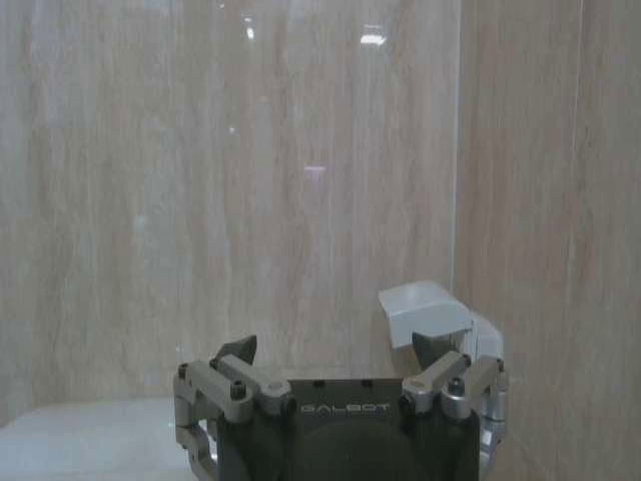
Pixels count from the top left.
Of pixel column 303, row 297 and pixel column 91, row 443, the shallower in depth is pixel column 91, row 443.
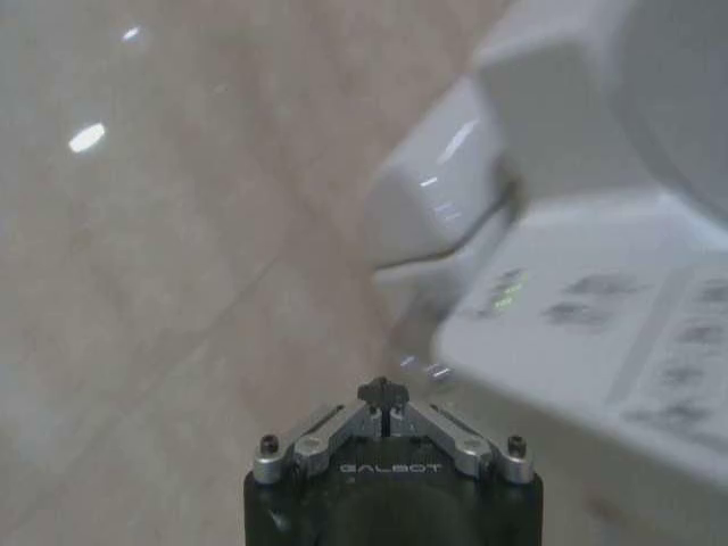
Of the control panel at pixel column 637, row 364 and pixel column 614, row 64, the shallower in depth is the control panel at pixel column 637, row 364.
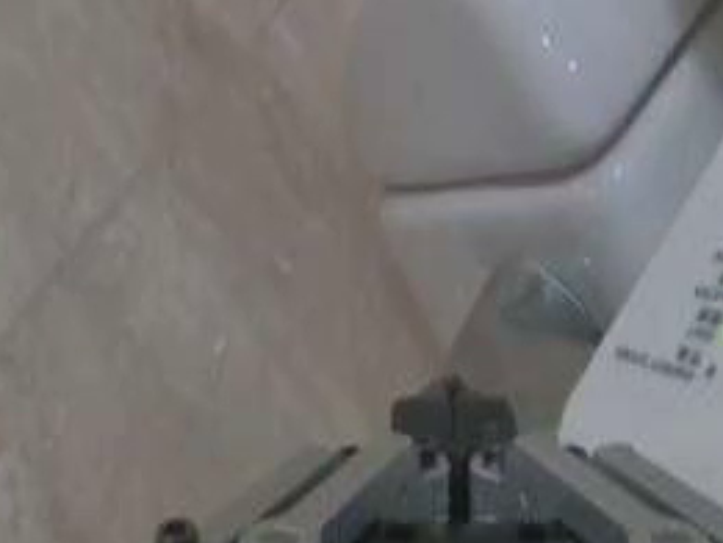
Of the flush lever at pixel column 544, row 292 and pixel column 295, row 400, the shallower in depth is the flush lever at pixel column 544, row 292.
